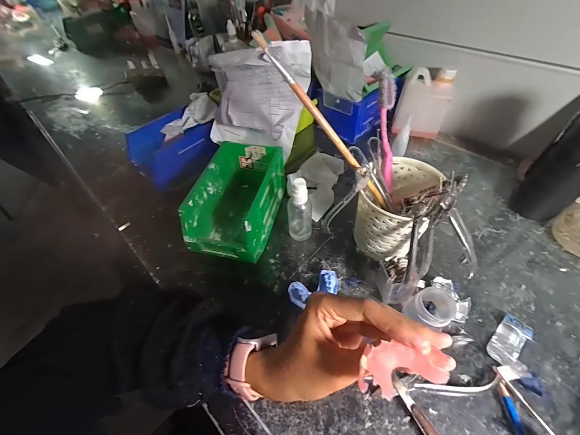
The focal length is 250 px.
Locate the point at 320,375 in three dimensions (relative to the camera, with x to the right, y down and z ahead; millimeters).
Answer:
(22, 113, 177)

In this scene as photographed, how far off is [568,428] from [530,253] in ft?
0.65

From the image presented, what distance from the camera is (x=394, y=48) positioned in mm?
509

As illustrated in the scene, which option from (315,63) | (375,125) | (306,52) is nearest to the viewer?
(306,52)

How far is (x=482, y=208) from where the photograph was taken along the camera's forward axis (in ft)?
1.31

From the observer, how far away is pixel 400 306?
0.31 metres

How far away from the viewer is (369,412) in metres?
0.25

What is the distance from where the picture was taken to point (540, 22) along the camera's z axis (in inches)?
22.17

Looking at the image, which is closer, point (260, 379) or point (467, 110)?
point (260, 379)

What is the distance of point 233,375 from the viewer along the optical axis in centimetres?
20.8

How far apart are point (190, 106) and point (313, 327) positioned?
0.44 metres

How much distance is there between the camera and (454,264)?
1.136 ft

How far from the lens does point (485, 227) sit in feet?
1.24

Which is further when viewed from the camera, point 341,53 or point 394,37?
point 394,37

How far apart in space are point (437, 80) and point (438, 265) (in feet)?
1.12

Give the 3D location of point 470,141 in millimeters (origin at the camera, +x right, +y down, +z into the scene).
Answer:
(373, -158, 512)

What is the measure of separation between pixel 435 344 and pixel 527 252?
30.2cm

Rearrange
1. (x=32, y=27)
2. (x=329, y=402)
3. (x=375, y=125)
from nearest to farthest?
1. (x=329, y=402)
2. (x=375, y=125)
3. (x=32, y=27)

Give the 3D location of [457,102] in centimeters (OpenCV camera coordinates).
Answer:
(32.9, -22.6, 48.5)

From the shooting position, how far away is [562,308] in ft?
0.99

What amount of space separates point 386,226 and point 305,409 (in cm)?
21.3

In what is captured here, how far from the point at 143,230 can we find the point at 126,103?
0.46m
